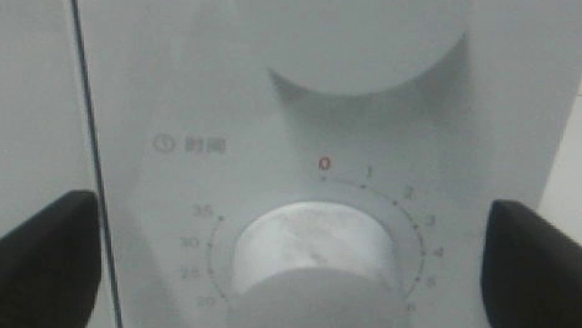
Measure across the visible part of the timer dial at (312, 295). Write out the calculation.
Real span ≈ 3.6 cm
Endpoints: (230, 295), (405, 295)
Span in pixels = 405 − 230 = 175 px
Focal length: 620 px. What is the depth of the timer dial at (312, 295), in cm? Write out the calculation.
Depth = focal length × real span / span in pixels = 620 × 3.6 / 175 = 12.8 cm
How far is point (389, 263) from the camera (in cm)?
12.7
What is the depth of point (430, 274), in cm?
14.3
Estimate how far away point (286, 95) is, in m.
0.118
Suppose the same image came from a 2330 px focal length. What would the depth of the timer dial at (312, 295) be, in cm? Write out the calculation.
Depth = focal length × real span / span in pixels = 2330 × 3.6 / 175 = 47.9 cm
